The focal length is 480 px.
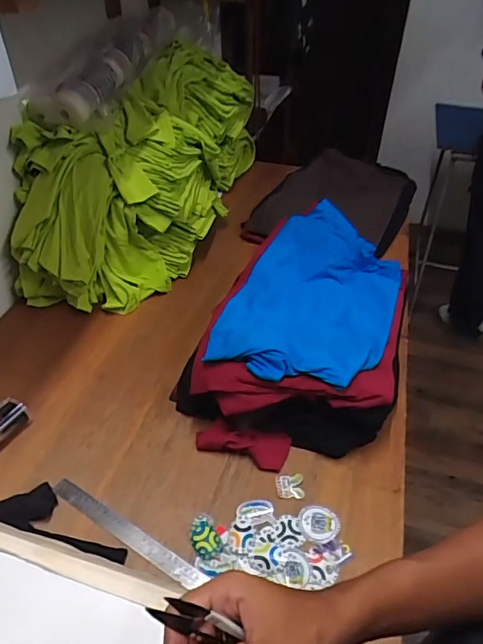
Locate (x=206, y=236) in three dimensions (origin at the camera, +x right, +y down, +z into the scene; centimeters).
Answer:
(-8.9, -22.0, 122.0)

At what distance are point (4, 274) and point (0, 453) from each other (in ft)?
1.413

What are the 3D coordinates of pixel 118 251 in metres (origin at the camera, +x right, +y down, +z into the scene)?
(-0.280, -0.160, 1.081)

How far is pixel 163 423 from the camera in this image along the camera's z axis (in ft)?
2.883

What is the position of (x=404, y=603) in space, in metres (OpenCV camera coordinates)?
(0.123, 0.213, 0.359)

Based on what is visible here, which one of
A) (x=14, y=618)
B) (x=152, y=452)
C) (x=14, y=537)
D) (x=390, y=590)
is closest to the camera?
(x=390, y=590)

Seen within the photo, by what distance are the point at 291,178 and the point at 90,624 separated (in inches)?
53.17

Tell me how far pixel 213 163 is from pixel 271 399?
740mm

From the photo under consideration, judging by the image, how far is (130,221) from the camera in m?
1.050

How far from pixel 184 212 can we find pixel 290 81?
4.849ft

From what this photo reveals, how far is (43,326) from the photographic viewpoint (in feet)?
3.416

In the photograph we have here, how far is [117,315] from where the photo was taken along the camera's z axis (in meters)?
1.077

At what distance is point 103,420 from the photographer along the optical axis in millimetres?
884

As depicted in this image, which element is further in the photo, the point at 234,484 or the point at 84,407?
the point at 84,407

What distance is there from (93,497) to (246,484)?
25.0 centimetres

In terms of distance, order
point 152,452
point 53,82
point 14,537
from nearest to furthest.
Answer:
point 14,537
point 152,452
point 53,82

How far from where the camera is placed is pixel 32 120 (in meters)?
1.047

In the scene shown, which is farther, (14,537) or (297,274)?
(297,274)

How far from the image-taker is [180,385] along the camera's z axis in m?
0.928

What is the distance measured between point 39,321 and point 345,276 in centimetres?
70.2

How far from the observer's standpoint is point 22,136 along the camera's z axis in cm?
100.3

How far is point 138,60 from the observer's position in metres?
1.169

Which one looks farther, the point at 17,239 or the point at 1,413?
the point at 17,239
